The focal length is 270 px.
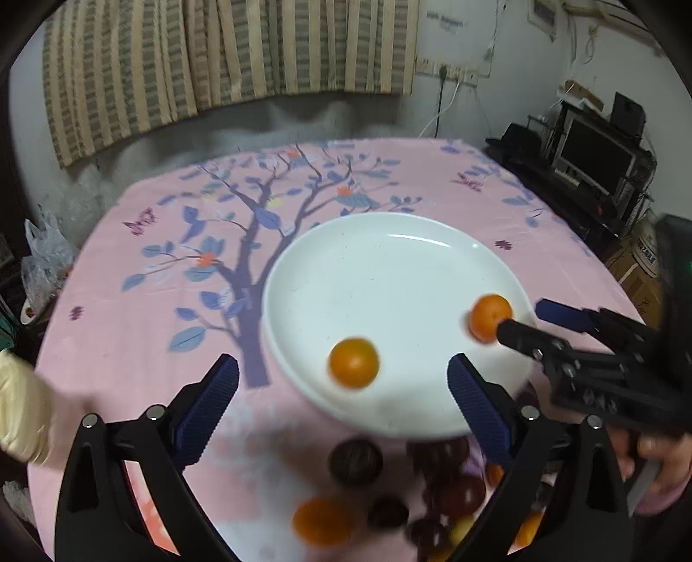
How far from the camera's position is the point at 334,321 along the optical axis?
9.44 inches

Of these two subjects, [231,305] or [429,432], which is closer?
[429,432]

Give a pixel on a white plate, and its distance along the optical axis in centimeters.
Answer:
(389, 268), 28.9 centimeters

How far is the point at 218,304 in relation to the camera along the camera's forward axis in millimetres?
254

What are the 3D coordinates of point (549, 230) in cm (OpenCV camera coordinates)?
(36.4, -9.5, 35.6)

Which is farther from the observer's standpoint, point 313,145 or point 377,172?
point 313,145

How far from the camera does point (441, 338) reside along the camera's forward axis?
0.758 feet

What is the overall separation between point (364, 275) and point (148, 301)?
0.252 m

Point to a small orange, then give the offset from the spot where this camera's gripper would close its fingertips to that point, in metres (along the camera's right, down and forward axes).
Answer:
[354, 362], offset (0.009, 0.020, 0.053)

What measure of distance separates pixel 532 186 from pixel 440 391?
3.792ft

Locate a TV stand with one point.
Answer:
(604, 209)

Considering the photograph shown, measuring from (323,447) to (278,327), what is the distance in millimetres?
101

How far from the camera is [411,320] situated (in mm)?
245

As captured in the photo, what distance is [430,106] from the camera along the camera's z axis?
92.5 cm

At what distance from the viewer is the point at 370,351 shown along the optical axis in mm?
190

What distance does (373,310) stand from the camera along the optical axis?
0.822 ft

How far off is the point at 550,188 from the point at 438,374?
109.6 cm

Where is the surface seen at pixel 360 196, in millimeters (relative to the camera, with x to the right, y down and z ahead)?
(29, -135, 392)

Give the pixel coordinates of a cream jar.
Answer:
(22, 407)

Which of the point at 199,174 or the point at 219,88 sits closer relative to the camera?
the point at 199,174

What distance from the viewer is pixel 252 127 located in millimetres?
838
